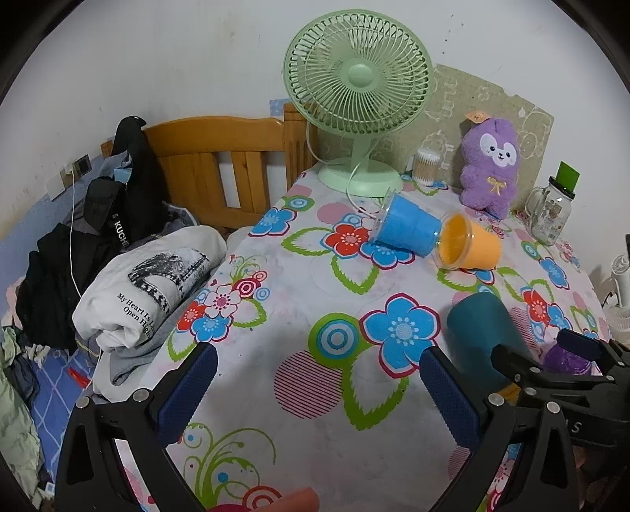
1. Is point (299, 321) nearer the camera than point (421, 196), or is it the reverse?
point (299, 321)
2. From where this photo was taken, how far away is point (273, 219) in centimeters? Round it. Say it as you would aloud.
thirty-five centimetres
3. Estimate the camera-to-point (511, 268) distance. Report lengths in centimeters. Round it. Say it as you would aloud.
twenty-nine centimetres
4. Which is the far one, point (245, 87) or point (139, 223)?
point (139, 223)
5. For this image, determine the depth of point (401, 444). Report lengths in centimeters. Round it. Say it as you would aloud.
fifteen centimetres
